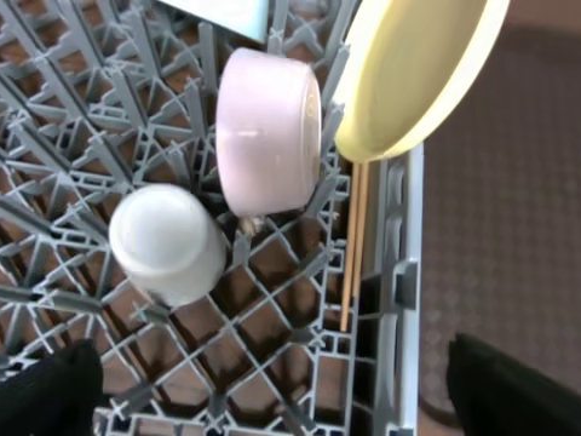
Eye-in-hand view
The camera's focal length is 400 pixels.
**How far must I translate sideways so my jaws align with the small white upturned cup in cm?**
Left: 5.8 cm

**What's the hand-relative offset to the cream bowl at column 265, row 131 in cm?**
Left: 0.3 cm, up: 1.6 cm, forward: 16.6 cm

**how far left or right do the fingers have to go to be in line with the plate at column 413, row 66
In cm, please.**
Right: 10.1 cm

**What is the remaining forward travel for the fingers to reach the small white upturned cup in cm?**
12.0 cm

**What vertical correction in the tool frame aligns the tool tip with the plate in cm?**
Up: 4.8 cm

